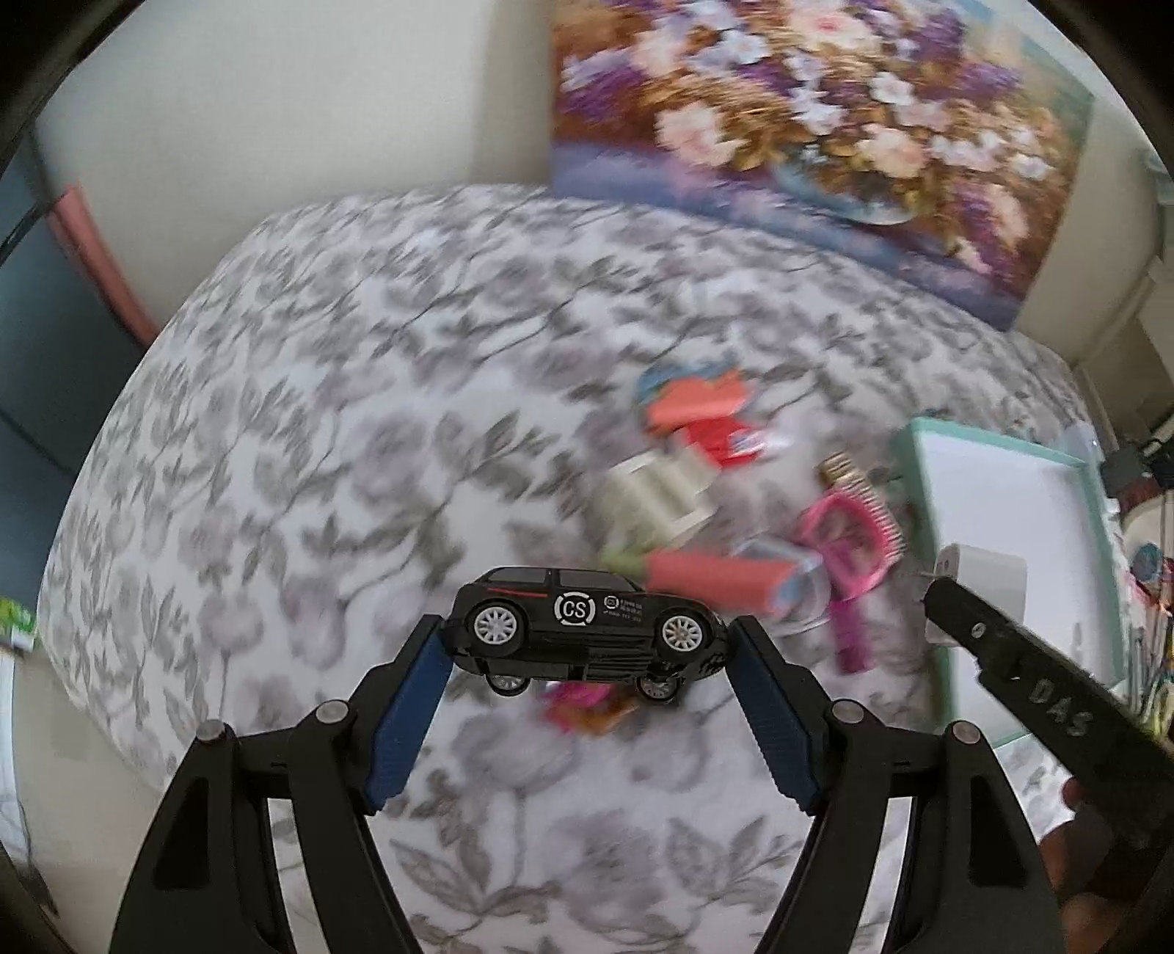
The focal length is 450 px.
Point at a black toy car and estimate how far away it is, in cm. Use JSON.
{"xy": [523, 624], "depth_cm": 9.9}
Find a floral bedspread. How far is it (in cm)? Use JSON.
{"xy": [389, 402], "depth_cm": 29.5}
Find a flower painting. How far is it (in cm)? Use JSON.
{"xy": [808, 157], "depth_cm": 30.7}
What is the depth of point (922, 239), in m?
0.322
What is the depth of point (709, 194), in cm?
37.7
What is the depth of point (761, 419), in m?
0.286
